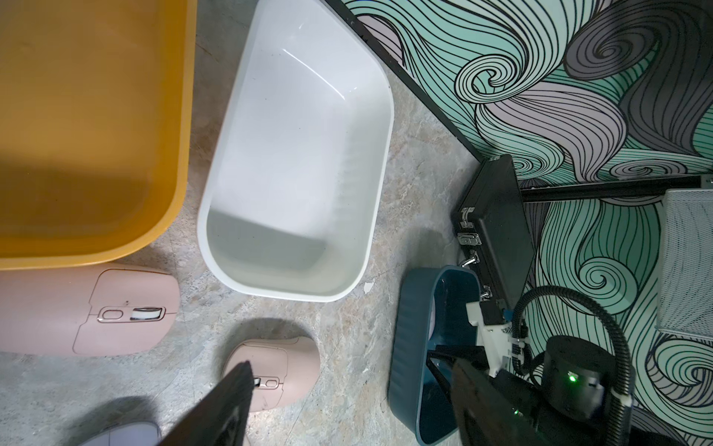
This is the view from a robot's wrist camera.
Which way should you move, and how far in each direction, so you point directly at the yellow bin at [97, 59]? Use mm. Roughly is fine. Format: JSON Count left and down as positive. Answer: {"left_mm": 179, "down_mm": -108}
